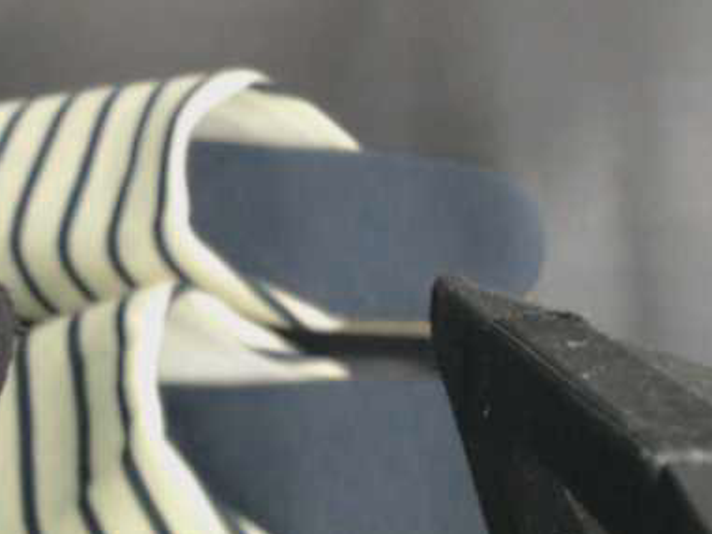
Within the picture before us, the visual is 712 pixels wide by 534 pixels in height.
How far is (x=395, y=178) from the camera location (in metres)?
0.451

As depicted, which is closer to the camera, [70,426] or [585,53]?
[70,426]

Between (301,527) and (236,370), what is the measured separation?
60 mm

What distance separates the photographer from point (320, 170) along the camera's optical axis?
0.452 m

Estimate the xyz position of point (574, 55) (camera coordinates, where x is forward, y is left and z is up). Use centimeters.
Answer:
(49.7, -8.9, 8.7)

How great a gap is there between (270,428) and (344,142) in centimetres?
12.6

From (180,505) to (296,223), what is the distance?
0.432 ft

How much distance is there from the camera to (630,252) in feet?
1.450

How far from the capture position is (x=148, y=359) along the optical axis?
367 millimetres

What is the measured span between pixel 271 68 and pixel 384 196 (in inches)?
3.45

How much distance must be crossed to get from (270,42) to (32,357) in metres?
0.189

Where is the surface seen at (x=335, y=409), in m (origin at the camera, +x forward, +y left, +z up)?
(0.394, 0.007, -0.047)

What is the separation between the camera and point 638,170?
1.520 feet

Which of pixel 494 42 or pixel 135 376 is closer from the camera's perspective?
pixel 135 376

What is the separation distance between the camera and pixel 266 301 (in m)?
0.414

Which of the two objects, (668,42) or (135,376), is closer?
(135,376)

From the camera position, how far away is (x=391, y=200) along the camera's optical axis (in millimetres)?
445

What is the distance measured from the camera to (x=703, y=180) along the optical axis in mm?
461

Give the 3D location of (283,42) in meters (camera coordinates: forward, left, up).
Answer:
(0.503, 0.031, 0.096)

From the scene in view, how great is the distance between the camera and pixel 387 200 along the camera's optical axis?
445mm

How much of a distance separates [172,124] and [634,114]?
184 millimetres
